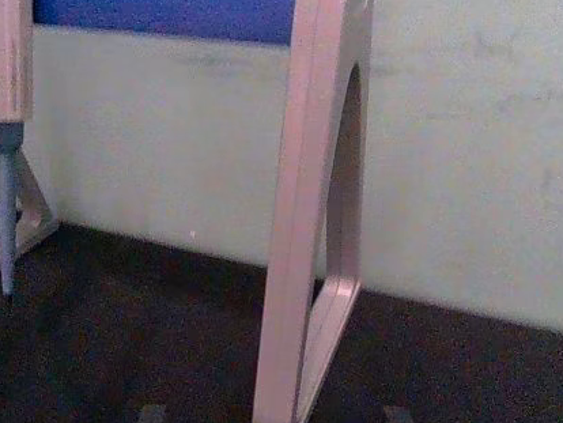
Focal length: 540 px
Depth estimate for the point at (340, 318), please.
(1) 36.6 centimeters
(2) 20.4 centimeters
1
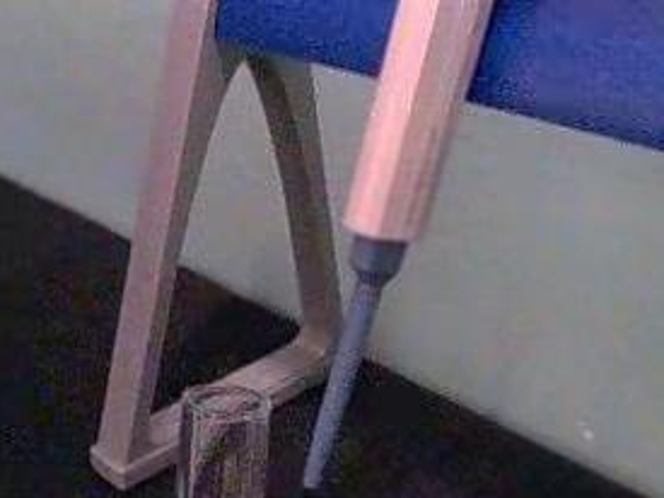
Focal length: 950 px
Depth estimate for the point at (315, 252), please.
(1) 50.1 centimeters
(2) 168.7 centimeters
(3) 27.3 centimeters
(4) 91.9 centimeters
1
